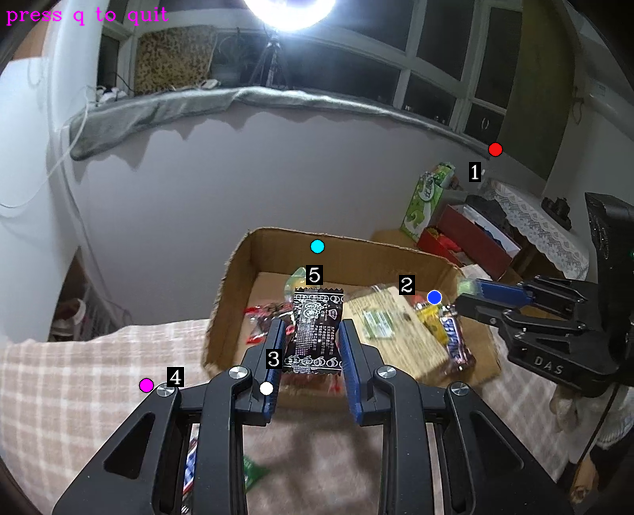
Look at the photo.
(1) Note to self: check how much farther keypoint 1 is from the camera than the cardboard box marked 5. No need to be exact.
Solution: 0.50 meters
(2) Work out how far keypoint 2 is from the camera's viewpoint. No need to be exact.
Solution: 0.30 meters
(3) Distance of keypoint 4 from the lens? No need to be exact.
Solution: 0.17 meters
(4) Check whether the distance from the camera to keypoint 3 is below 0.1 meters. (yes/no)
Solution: yes
